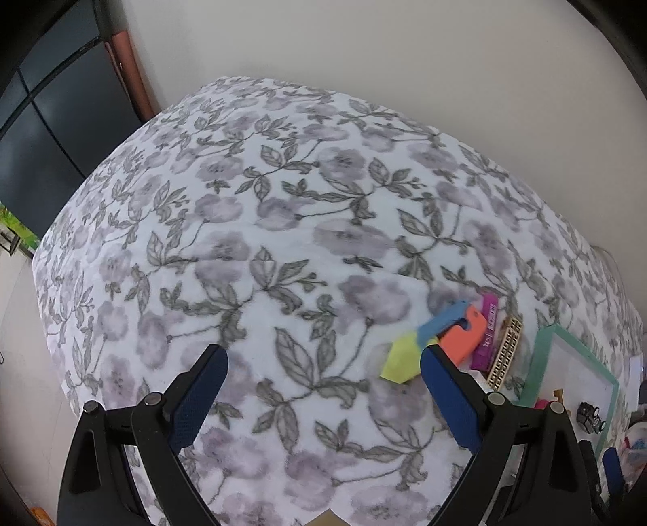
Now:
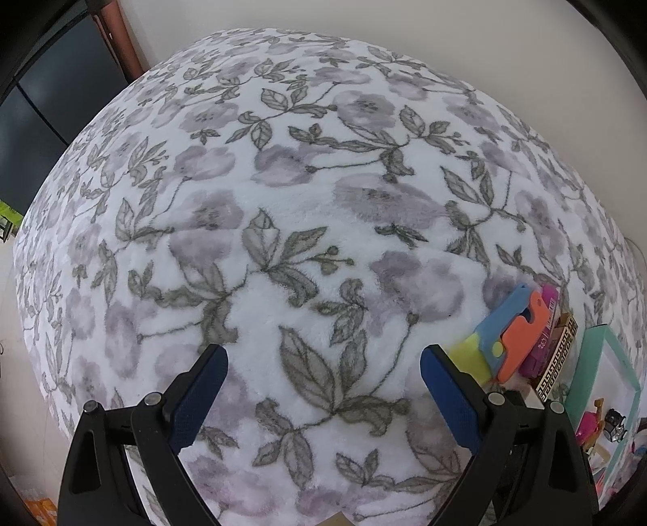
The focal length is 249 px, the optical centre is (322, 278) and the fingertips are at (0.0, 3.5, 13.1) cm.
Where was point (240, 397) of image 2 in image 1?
[246, 377]
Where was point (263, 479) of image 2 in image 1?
[260, 444]
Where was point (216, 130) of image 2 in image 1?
[227, 182]
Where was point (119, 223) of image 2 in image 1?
[150, 252]
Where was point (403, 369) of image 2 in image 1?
[363, 357]
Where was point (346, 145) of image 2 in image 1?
[325, 197]
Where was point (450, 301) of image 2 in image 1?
[399, 309]
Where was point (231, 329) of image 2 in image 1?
[241, 329]
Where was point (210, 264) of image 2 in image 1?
[226, 285]
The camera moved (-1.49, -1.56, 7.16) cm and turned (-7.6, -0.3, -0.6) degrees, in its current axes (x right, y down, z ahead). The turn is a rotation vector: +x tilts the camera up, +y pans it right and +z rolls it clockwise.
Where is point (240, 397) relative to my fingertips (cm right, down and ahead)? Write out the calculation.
Match in image 1: (246, 377)
Lens distortion: significant, but it mostly cancels in the depth
Corrected for the turn = (246, 377) rotated by (7.6, 0.3, 0.6) degrees = (250, 340)
Disparity in y = 340 - 397 = -57 px
Pixels from centre = 340 - 278 = 62 px
Depth = (focal length · move down - pixels from centre · move ahead) / disparity = (249 · (-1.56) - 62 · 7.16) / (-57) = (-388.44 - 443.92) / (-57) = -832.36 / (-57) = 14.6 cm
Right of the camera ≈ -5.4 cm
Down from the camera ≈ 7.9 cm
From the fingertips = (right, down, depth) - fingertips = (-5.4, 7.9, 14.6) - (0.0, 3.5, 13.1) = (-5.4, 4.4, 1.5) cm
Would closing now pinch that exact spot? no
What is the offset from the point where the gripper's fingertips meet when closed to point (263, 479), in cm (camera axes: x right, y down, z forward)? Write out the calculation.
Match in image 1: (260, 444)
Lens distortion: too large to triangulate
Depth ≈ 12.3 cm
Right of the camera ≈ -3.9 cm
Down from the camera ≈ 13.5 cm
From the fingertips = (right, down, depth) - fingertips = (-3.9, 13.5, 12.3) - (0.0, 3.5, 13.1) = (-3.9, 10.0, -0.8) cm
Would closing now pinch that exact spot? no
